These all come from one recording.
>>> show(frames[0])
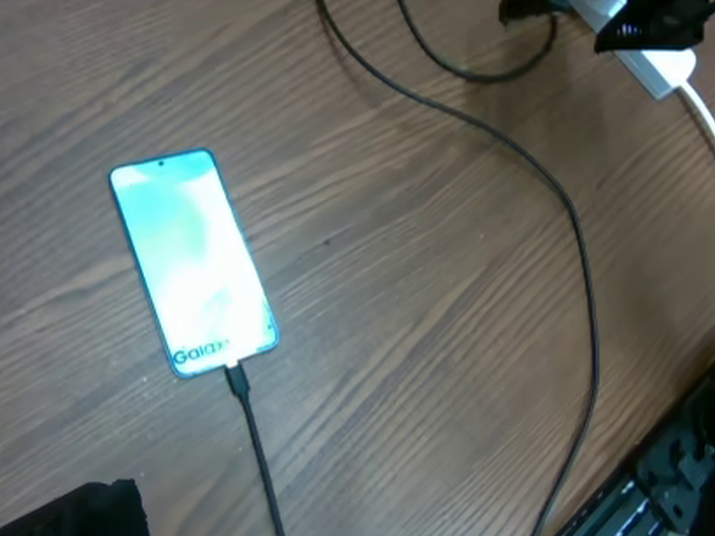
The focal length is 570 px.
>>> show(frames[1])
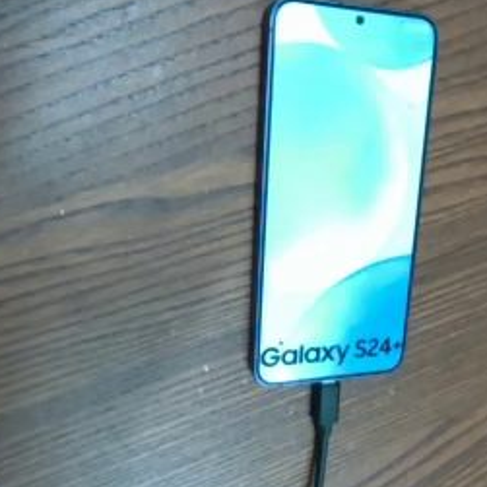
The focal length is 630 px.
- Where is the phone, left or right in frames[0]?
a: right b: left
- b: left
